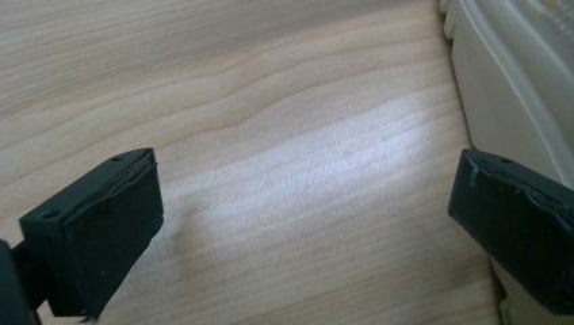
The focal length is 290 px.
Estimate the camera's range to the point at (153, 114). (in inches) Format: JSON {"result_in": 4.9}
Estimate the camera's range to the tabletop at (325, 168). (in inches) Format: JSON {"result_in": 4.6}
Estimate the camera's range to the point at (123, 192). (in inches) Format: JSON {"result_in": 2.7}
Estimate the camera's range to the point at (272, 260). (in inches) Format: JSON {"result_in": 4.1}
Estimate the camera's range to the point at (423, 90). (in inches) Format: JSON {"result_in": 5.2}
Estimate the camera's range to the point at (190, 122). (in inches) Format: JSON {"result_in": 4.8}
